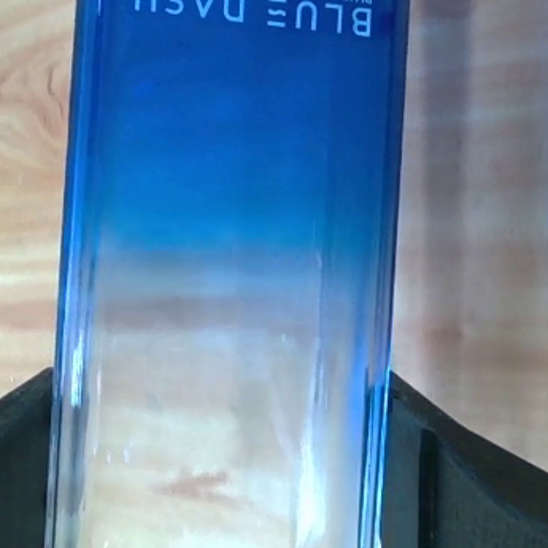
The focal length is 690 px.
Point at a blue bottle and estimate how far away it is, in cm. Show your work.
Position in the image: (242, 15)
Edges: (61, 292), (389, 310)
Size in the image = √((389 − 61)² + (310 − 292)²) = 328 px
Real size ≈ 5.6 cm
Depth = focal length × real size ÷ size in the image = 690 × 5.6 ÷ 328 = 11.8 cm
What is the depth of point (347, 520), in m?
0.115
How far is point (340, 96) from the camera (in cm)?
11.8
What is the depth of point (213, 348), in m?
0.115
